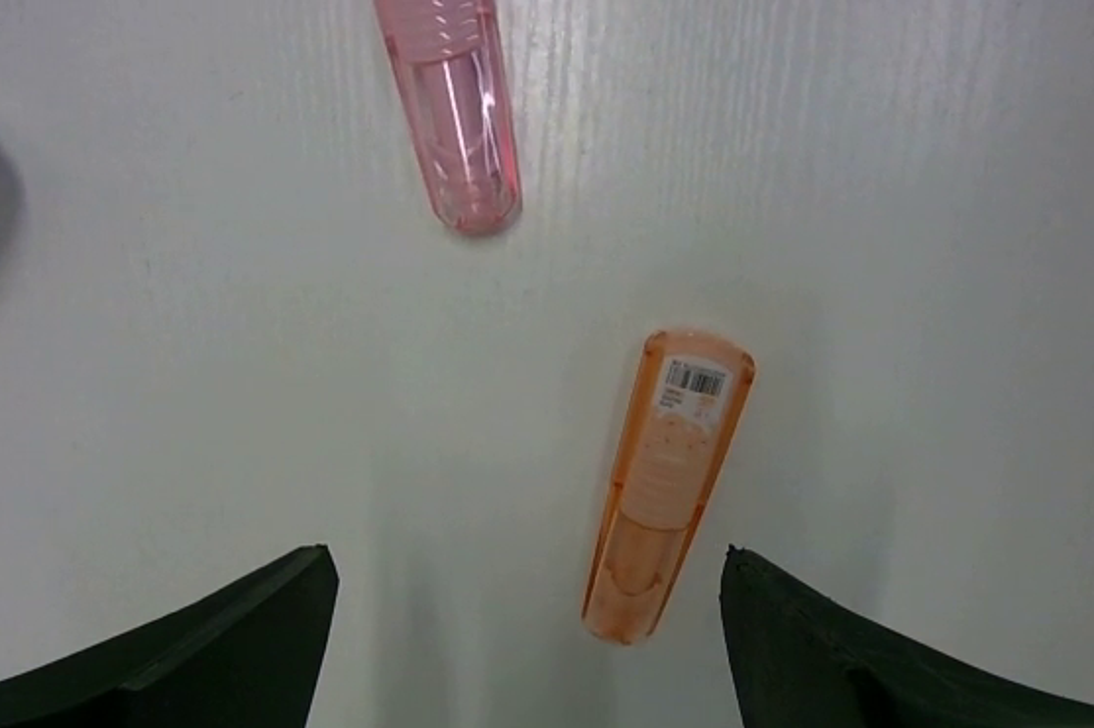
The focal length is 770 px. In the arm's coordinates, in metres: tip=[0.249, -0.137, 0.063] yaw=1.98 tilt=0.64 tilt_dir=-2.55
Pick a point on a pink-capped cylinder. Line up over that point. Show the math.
Pink-capped cylinder: pixel (440, 40)
Where the gripper would land: (558, 487)
Gap right in the picture ~ -0.024 m
Gap up in the picture ~ 0.106 m
Picture right, in the arm's axes = (cos(yaw), sin(yaw)) = (cos(1.98), sin(1.98)) = (-0.398, 0.917)
Picture up, in the arm's axes = (-sin(yaw), cos(yaw)) = (-0.917, -0.398)
Move = gap right * picture right + gap up * picture up = -0.024 * (-0.398, 0.917) + 0.106 * (-0.917, -0.398) = (-0.088, -0.064) m
Goal = tip + move = (0.249, -0.137) + (-0.088, -0.064) = (0.161, -0.201) m
Distance to move = sqrt((-0.088)**2 + (-0.064)**2) = 0.109 m
Lined up already (within 0.02 m)? 0.109 >= 0.02, so no
